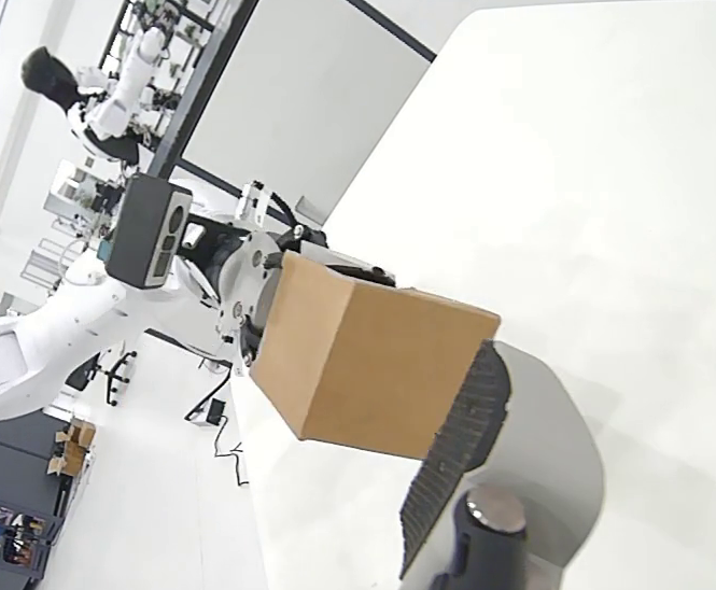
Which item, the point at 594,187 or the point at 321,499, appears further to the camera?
the point at 321,499

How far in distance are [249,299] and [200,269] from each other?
0.063 metres

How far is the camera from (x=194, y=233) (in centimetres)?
38.8

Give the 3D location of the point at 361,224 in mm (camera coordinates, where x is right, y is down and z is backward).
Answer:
(-2, -87, -697)

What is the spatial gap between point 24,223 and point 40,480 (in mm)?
3053

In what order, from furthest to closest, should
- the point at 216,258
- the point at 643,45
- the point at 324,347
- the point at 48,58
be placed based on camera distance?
1. the point at 48,58
2. the point at 643,45
3. the point at 216,258
4. the point at 324,347

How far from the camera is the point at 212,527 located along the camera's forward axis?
217.5 centimetres

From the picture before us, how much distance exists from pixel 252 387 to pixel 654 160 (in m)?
0.531

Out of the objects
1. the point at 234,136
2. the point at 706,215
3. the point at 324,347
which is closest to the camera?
the point at 324,347

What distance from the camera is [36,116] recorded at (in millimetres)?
5160

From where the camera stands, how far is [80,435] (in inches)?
166.85

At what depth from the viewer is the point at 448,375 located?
0.261 meters

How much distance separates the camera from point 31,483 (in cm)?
392.2

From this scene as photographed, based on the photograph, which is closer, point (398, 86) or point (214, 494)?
point (398, 86)

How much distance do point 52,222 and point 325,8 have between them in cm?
574.9

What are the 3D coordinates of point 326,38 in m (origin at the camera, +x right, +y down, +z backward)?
(-0.058, -0.420, -0.909)

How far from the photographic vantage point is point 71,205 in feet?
17.688

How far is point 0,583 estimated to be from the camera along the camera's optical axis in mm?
3717

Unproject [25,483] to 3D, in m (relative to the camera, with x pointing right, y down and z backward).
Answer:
(-2.935, 1.666, -3.895)

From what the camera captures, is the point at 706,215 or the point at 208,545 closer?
the point at 706,215

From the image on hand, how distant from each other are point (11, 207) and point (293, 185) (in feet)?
18.959

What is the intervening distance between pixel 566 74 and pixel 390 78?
523mm

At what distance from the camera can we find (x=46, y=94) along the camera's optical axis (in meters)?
2.052
